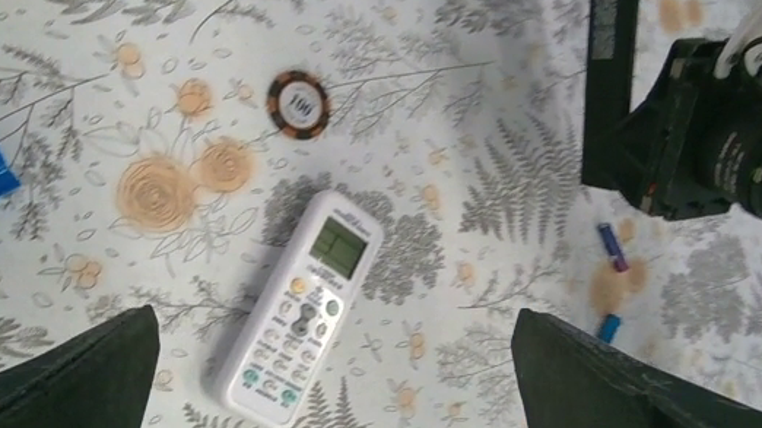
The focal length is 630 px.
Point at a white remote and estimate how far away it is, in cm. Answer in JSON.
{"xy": [276, 357], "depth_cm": 33.0}
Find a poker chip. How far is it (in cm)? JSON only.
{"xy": [298, 102], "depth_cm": 36.1}
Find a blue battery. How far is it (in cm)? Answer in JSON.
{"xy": [612, 322], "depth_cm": 50.3}
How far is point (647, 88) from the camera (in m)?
0.544
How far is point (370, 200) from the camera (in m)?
0.389
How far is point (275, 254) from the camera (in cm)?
35.4
